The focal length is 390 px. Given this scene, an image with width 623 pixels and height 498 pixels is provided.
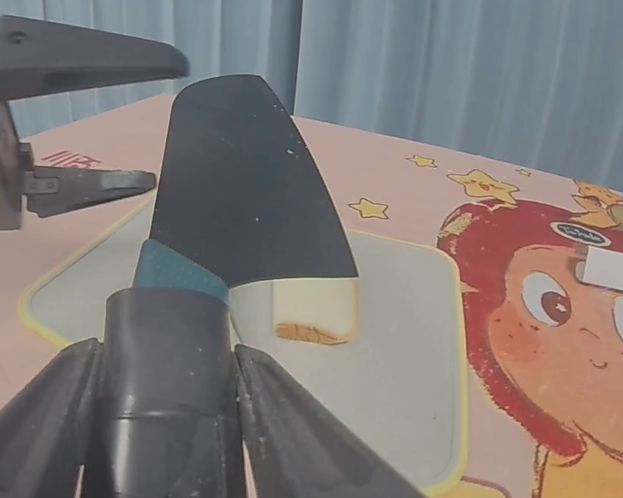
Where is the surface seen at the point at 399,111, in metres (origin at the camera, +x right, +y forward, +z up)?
(0.242, 1.015, 0.342)

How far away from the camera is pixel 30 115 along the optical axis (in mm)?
1526

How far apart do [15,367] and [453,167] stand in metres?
0.476

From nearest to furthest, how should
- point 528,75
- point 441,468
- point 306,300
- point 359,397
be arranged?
point 441,468 < point 359,397 < point 306,300 < point 528,75

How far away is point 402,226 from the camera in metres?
0.356

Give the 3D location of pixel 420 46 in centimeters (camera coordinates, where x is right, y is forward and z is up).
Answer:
(30.0, 93.4, 48.3)

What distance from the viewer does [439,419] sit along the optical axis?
0.202 meters

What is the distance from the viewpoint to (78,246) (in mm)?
256

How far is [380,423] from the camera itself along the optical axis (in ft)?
0.643

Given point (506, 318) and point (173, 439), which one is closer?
point (173, 439)

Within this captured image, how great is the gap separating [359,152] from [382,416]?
350 millimetres

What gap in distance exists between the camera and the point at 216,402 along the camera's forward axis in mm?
76

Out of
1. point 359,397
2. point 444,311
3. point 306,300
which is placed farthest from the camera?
point 444,311

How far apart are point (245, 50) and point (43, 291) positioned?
1000 millimetres

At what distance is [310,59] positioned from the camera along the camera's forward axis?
0.949m

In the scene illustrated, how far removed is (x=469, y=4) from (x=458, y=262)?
78.6 centimetres

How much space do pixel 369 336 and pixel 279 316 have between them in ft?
0.178

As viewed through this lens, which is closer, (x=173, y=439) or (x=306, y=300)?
(x=173, y=439)

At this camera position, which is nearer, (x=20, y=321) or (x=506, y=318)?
(x=20, y=321)

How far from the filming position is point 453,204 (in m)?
0.404

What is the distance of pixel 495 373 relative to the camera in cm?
23.4

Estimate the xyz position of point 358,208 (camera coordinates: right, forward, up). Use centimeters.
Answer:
(4.3, 37.1, 3.5)

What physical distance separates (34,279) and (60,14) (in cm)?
153.9
